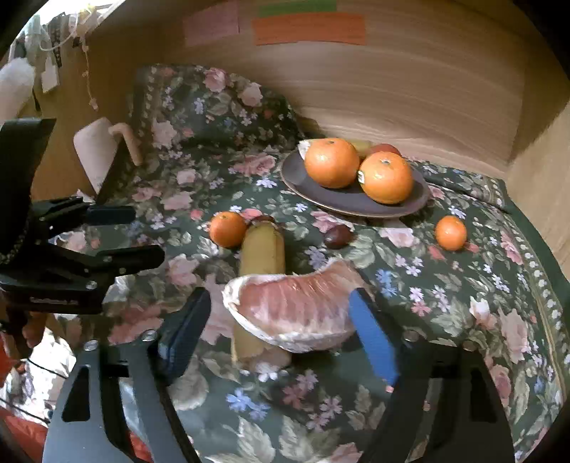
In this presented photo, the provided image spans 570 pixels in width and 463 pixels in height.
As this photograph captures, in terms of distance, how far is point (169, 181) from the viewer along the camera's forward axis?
0.303m

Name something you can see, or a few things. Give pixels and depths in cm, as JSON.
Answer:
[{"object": "pink pomelo wedge", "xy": [296, 308], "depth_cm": 10.1}, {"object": "small mandarin", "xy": [451, 233], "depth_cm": 16.9}, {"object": "dark plum", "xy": [338, 237], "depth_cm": 19.0}, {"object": "dark plate", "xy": [342, 199], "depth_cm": 23.9}]

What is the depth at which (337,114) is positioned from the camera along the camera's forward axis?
0.350m

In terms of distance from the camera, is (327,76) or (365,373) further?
(327,76)

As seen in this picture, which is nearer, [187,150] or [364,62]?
[364,62]

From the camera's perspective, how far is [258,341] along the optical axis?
0.103 metres

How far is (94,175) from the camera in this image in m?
0.275

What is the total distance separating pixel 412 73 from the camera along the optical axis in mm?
237

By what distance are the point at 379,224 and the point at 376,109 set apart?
24.3 cm

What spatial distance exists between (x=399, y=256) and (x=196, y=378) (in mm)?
192

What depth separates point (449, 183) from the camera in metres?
0.265

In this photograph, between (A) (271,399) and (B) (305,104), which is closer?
(A) (271,399)

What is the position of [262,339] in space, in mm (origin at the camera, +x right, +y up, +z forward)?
(-8, -49, 96)

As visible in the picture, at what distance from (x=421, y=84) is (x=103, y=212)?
1.542ft

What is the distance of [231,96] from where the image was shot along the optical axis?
303 millimetres

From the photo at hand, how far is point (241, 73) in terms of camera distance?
1.159 feet

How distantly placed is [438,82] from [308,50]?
9.10 inches

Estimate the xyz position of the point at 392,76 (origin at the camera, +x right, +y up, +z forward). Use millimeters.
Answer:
(187, 266, 258)
